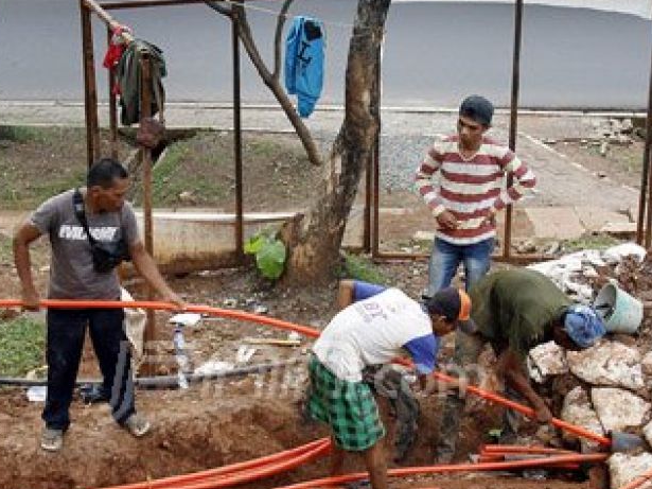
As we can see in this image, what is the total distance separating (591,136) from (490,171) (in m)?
6.72

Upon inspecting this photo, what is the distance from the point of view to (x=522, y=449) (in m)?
7.51

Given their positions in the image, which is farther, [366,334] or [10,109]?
[10,109]

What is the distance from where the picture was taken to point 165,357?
8582 millimetres

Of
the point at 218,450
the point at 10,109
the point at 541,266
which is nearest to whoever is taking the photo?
the point at 218,450

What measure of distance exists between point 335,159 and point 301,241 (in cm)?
67

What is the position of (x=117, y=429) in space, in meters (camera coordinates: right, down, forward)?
(-1.27, 1.12, 7.65)

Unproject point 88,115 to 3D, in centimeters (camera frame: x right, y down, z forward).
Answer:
(-170, -93, 900)

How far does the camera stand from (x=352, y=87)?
8968 mm

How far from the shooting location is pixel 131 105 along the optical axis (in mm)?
8101

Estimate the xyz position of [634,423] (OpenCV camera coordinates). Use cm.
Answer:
(180, 105, 744)

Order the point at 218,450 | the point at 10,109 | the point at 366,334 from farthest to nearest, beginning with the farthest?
the point at 10,109
the point at 218,450
the point at 366,334

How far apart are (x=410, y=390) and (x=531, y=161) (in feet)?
20.2

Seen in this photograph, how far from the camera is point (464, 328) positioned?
7.51 m

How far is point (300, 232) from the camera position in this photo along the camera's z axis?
9.37 meters

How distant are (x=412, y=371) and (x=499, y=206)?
1.46 metres

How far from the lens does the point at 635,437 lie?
7276mm

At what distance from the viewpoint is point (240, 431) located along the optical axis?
7800 millimetres

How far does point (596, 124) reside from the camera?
14756 mm

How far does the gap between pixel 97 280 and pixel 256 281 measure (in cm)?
278

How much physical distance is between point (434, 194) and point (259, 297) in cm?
196

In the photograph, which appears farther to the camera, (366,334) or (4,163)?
(4,163)
